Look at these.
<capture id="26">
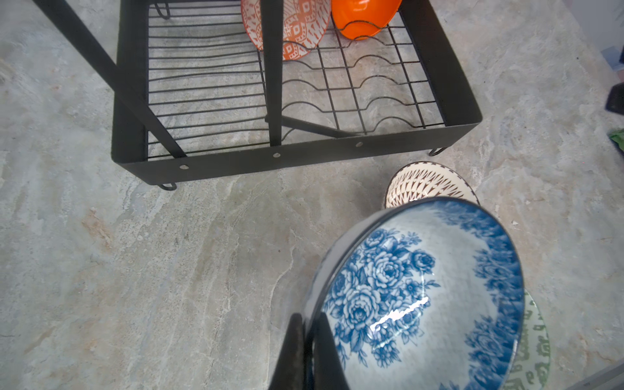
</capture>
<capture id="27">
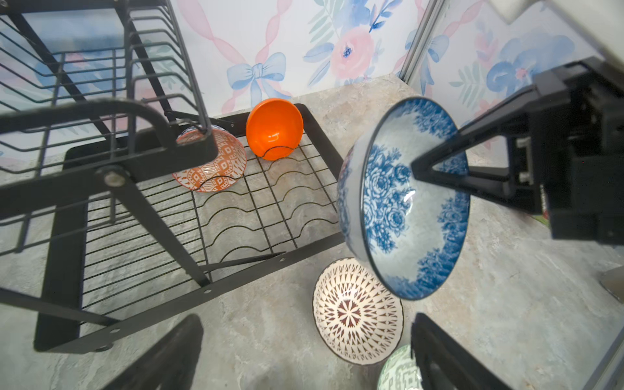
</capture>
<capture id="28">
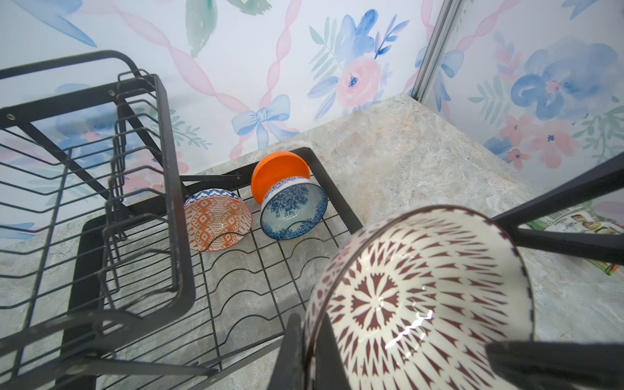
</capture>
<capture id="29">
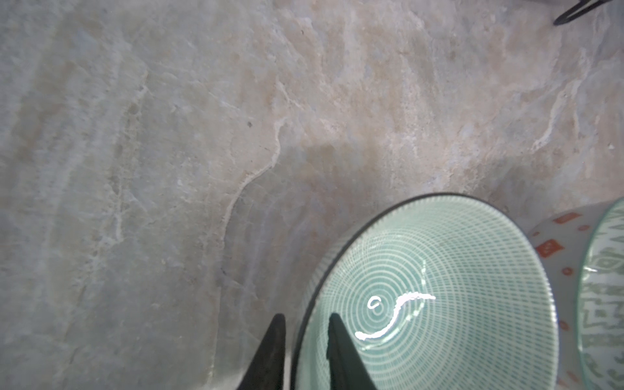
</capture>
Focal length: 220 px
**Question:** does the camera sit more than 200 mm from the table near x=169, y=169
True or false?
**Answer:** false

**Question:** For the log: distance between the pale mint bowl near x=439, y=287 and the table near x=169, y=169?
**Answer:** 154 mm

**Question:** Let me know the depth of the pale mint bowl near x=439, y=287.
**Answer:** 121 mm

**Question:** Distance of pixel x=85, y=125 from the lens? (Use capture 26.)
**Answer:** 284 mm

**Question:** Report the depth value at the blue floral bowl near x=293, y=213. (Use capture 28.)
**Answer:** 408 mm

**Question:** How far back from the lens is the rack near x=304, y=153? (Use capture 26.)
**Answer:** 246 mm

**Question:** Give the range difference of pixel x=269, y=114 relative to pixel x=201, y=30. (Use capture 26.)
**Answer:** -158 mm

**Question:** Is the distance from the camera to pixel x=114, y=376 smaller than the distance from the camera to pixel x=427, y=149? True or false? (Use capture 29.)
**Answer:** true

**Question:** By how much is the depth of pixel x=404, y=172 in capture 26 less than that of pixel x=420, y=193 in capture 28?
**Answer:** 207 mm

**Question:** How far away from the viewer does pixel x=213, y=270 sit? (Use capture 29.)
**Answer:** 111 mm

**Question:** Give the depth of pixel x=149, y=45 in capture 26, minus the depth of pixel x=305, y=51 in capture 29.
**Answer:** 199 mm

